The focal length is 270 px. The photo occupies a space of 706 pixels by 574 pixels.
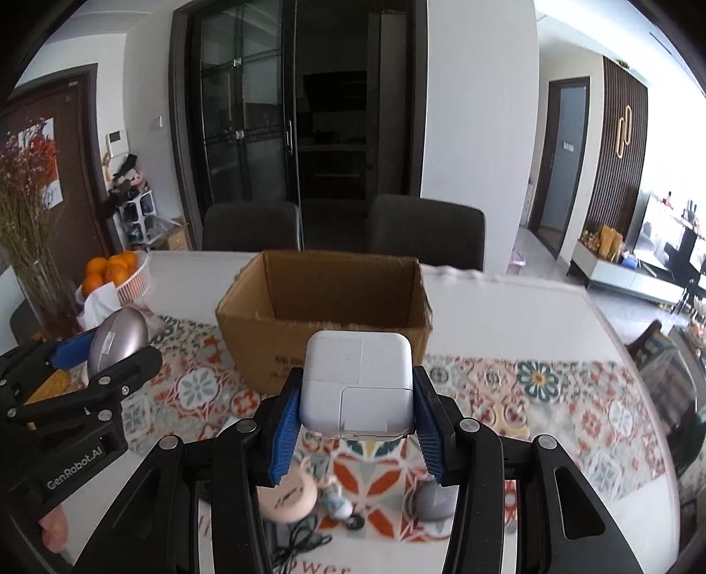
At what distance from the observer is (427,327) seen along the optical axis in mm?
259

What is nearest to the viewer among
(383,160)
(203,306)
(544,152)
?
(203,306)

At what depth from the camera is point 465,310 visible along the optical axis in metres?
0.529

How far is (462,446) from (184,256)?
901 millimetres

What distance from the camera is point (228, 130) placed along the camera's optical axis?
1.327 meters

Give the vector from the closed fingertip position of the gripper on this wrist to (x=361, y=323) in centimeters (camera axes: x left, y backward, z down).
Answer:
(-0.7, -30.6, -0.6)

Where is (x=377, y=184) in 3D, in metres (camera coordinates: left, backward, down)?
(-0.126, -1.580, -0.743)

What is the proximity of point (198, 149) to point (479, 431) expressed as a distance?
203.3cm

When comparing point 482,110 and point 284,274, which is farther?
point 482,110

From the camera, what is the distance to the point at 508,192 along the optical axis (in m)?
1.232

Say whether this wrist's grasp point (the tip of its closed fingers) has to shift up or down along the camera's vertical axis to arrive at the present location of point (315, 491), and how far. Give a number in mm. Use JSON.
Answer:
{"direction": "down", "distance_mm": 162}

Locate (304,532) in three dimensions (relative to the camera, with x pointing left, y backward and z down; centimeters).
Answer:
(5.7, -21.3, 24.6)

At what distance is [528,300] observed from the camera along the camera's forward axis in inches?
21.99

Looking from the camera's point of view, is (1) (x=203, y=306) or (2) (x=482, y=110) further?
(2) (x=482, y=110)

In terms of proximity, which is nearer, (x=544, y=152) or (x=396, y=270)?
(x=396, y=270)

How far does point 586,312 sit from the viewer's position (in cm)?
51.4

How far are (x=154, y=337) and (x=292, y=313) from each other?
1.030 ft

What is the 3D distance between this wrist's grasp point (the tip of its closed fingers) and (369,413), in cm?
3.6

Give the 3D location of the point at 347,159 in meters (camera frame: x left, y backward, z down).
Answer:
(0.119, -3.001, -1.768)

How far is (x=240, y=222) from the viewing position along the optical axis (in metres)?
0.759

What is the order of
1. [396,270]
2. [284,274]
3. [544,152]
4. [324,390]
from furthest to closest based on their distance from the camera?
[544,152]
[284,274]
[396,270]
[324,390]

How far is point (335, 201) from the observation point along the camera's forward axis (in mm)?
3293

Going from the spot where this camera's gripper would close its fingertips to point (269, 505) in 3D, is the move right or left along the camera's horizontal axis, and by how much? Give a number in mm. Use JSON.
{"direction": "left", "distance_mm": 90}

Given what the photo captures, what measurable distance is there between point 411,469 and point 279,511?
163mm

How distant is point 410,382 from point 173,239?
6.626 ft

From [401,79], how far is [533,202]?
275.8 centimetres

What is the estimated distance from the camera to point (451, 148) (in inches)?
45.47
